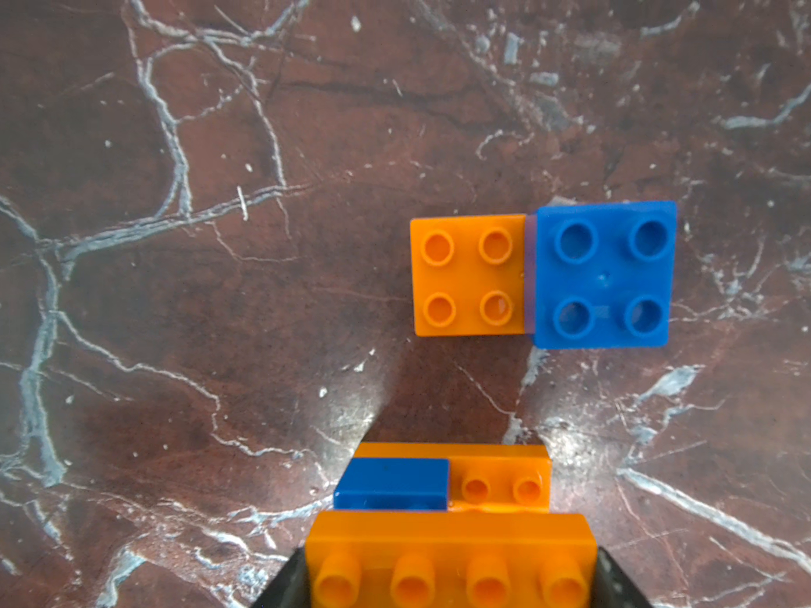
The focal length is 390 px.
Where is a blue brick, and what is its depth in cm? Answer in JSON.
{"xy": [390, 483], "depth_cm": 11.2}
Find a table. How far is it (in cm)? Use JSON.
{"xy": [140, 303], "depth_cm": 12.9}
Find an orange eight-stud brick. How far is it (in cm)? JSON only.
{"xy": [449, 603], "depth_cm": 8.6}
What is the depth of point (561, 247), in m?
0.090
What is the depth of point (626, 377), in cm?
12.7
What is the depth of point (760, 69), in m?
0.108
